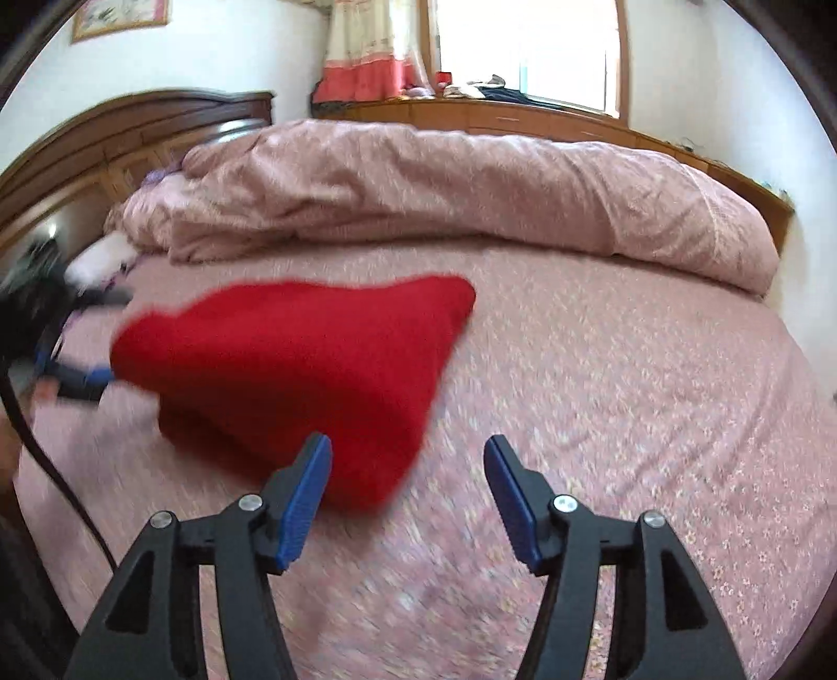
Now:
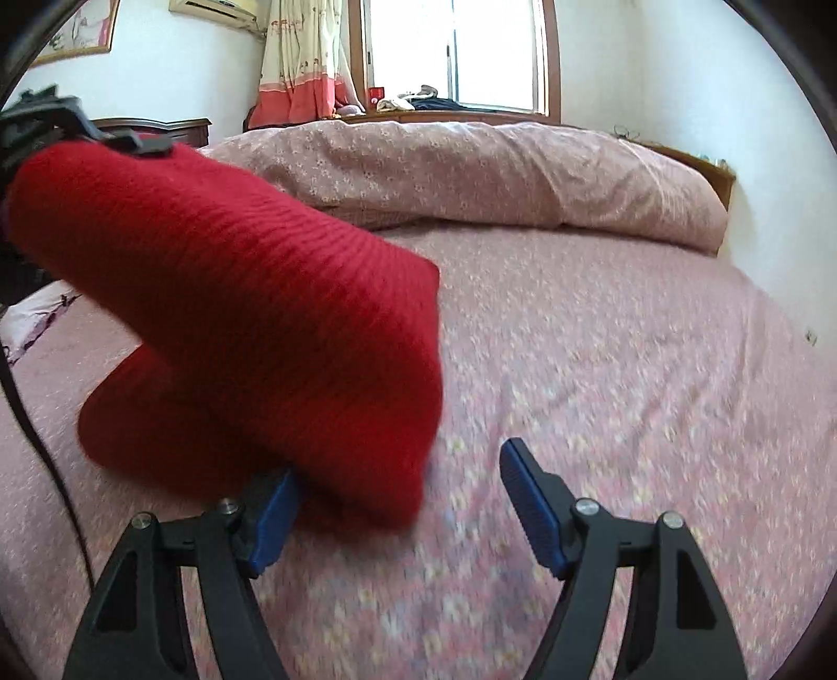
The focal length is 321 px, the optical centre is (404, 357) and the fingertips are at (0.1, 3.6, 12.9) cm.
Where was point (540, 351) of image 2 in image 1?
[567, 395]
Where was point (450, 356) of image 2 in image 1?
[489, 390]
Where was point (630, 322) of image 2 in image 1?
[656, 374]
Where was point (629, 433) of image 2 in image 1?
[620, 485]
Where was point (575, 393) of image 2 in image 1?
[586, 440]
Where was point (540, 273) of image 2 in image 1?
[584, 311]
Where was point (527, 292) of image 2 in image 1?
[568, 330]
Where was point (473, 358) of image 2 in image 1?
[508, 394]
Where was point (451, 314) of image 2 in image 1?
[497, 346]
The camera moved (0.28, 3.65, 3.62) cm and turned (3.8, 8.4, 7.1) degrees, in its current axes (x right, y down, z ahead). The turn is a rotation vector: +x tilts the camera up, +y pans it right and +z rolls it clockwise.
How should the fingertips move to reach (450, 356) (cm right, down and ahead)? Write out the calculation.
Match in image 1: (489, 390)
Lens distortion: small
Without the rotation = (489, 390) rotated by (-3.8, -8.4, -7.1) degrees = (445, 403)
Shift in y = 403 − 356 = 47 px
Pixels from centre = 403 − 357 = 46 px
Depth = (focal length × move down − pixels from centre × move ahead) ÷ shift = (321 × 3.65 − 46 × 3.62) ÷ 47 = (1171.65 − 166.52) ÷ 47 = 1005.13 ÷ 47 = 21.4 cm
Right of the camera = (x − centre x) × depth ÷ focal length = (450 − 404) × 21.4 ÷ 321 = 3.1 cm
Down from the camera = (y − centre y) × depth ÷ focal length = (356 − 357) × 21.4 ÷ 321 = -0.1 cm
From the fingertips = (right, down, depth) − fingertips = (3.1, -0.1, 21.4) − (0.1, 3.6, 12.9) = (3.0, -3.7, 8.5) cm
Between the fingers? no
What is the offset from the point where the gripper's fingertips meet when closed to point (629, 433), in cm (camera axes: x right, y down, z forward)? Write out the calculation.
Match in image 1: (620, 485)
Lens distortion: too large to triangulate
Estimated depth ≈ 14.4 cm
Right of the camera ≈ 12.6 cm
Down from the camera ≈ 4.3 cm
From the fingertips = (right, down, depth) − fingertips = (12.6, 4.3, 14.4) − (0.1, 3.6, 12.9) = (12.5, 0.7, 1.5) cm
Between the fingers? no
